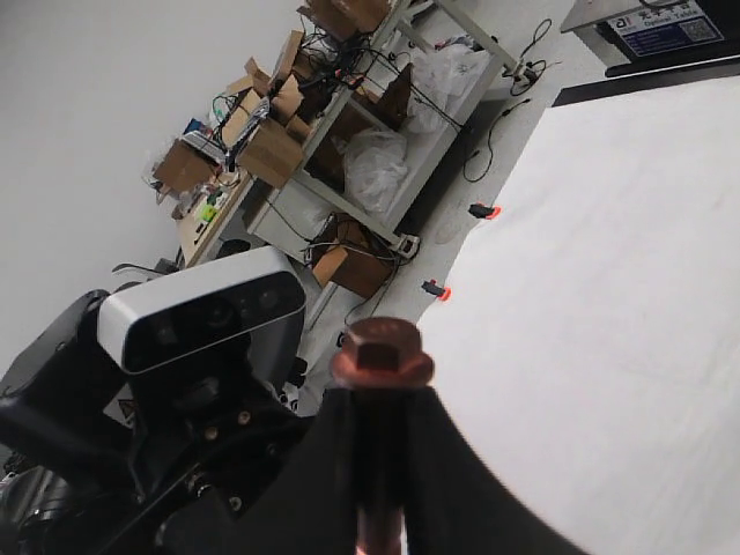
Taking 600 cm as the threshold, is the spot at (217,184) beyond it from the camera?
no
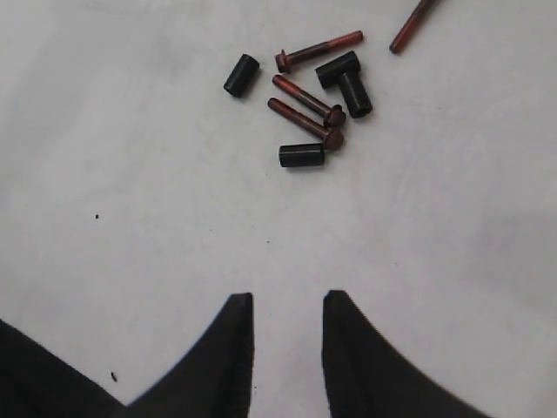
Taking 18 cm as the threshold, is the spot at (459,155) beyond it from the camera?
yes
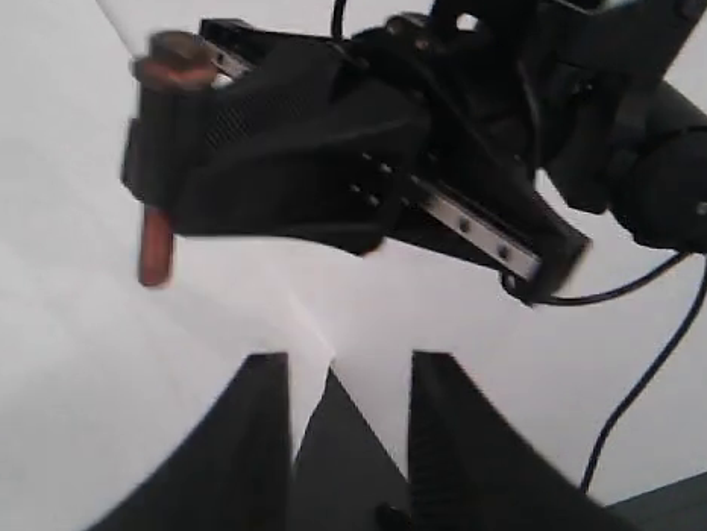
Taking 20 cm as the threshold, is the spot at (106,507) beyond it from the camera?
yes
